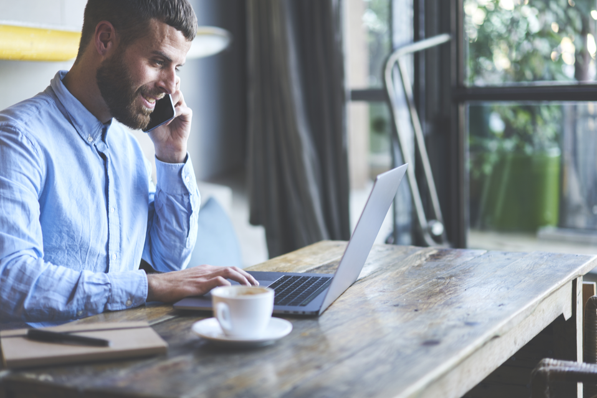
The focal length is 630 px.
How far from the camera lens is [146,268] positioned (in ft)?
5.18

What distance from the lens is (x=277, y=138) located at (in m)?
2.87

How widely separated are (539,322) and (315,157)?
1713mm

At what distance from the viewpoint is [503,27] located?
94.9 inches

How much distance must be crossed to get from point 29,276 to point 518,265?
1.00 meters

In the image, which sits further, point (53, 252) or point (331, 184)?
point (331, 184)

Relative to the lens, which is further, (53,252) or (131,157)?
(131,157)

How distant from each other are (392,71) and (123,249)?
1.64 meters

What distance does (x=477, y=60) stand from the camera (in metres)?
2.49

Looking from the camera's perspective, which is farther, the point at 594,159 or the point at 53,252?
the point at 594,159

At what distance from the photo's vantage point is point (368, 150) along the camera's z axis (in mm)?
2924

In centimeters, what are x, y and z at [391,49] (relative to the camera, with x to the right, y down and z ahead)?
(39, -64, 267)

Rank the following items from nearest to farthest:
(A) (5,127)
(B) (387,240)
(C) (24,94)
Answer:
(A) (5,127), (C) (24,94), (B) (387,240)

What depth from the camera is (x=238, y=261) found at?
2.51 metres

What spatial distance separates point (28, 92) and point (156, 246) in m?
0.98

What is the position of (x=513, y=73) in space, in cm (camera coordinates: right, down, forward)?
(83, -48, 239)

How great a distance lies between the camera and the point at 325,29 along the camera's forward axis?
2703 millimetres

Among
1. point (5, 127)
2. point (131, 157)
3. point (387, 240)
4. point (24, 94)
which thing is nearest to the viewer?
point (5, 127)

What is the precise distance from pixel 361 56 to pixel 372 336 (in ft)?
6.83

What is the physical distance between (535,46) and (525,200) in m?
0.60

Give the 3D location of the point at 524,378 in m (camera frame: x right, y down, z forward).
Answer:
(0.56, 0.45, 1.55)

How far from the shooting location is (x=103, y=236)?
1311mm

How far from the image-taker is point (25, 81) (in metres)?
2.12
